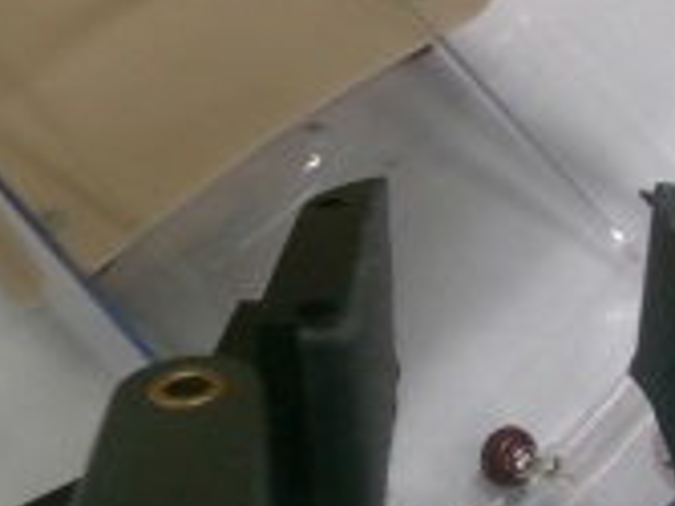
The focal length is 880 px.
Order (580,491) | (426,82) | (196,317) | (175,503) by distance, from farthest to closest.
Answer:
(426,82) → (196,317) → (580,491) → (175,503)

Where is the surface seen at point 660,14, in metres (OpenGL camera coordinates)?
(0.084, 0.062, -0.223)

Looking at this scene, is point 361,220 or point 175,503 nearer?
point 175,503

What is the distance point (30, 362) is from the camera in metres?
0.17

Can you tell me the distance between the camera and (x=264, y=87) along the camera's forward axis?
0.19m

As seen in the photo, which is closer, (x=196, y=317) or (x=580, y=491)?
(x=580, y=491)

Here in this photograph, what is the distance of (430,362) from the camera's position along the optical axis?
0.567 feet

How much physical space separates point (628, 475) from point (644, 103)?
9.4 centimetres

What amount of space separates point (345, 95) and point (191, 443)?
5.75 inches

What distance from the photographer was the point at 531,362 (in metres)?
0.17

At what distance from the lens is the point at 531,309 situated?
0.18 meters

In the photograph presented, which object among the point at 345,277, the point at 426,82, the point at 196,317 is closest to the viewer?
the point at 345,277

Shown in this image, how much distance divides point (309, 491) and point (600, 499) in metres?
0.09

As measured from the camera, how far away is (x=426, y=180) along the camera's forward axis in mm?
197

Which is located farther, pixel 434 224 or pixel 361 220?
pixel 434 224

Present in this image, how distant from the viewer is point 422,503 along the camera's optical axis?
15.8 cm

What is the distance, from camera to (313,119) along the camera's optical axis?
0.20 meters

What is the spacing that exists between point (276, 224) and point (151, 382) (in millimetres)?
111

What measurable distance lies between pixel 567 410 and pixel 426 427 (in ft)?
0.09

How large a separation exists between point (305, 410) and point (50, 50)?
130 millimetres

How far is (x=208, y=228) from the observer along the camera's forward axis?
0.19 m

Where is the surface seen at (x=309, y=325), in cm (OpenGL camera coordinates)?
(-0.2, -0.7, -8.4)

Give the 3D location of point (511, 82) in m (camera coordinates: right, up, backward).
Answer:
(0.042, 0.040, -0.211)
